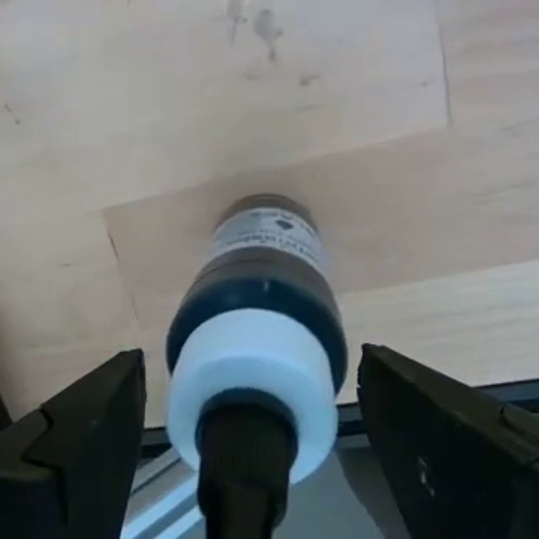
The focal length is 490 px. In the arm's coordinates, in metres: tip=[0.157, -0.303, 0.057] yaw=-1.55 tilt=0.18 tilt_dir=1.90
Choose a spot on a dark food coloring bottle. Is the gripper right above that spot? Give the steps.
Dark food coloring bottle: at (258, 321)
Where the gripper would land: (248, 359)
Gap right in the image ~ 0.003 m
Gap up in the image ~ 0.018 m
Image right, in the arm's axes = (cos(yaw), sin(yaw)) = (cos(-1.55), sin(-1.55)) = (0.021, -1.000)
Image up, in the arm's axes = (-sin(yaw), cos(yaw)) = (1.000, 0.021)
Move = gap right * image right + gap up * image up = 0.003 * (0.021, -1.000) + 0.018 * (1.000, 0.021) = (0.018, -0.003) m
New position = tip + move = (0.157, -0.303) + (0.018, -0.003) = (0.175, -0.306) m
Length of the move = sqrt(0.018**2 + (-0.003)**2) = 0.018 m
Lined up (within 0.02 m)? 0.018 < 0.02, so yes
